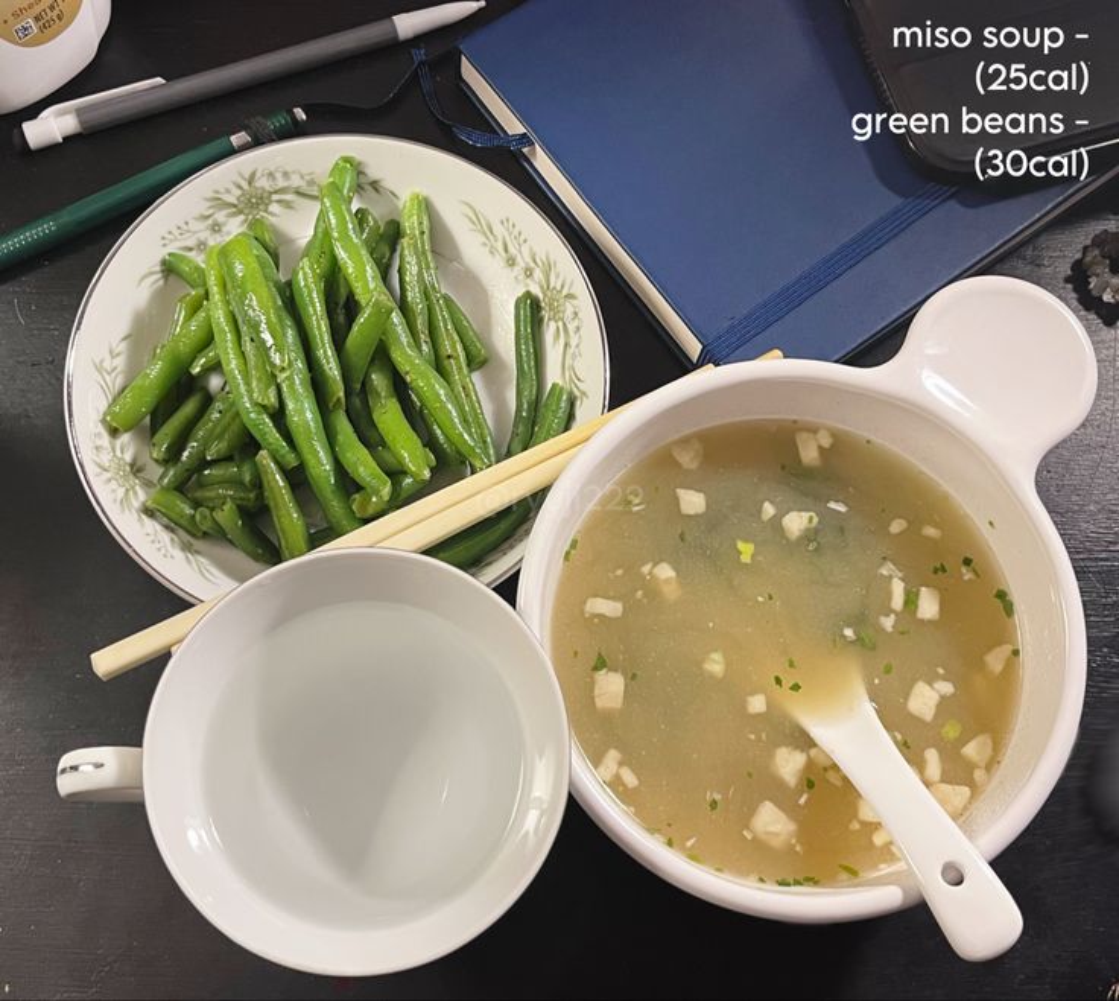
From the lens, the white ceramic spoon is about 415 millimeters away.
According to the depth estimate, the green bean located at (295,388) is 495 millimeters from the camera.
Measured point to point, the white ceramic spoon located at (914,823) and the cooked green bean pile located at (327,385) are 213 millimeters apart.
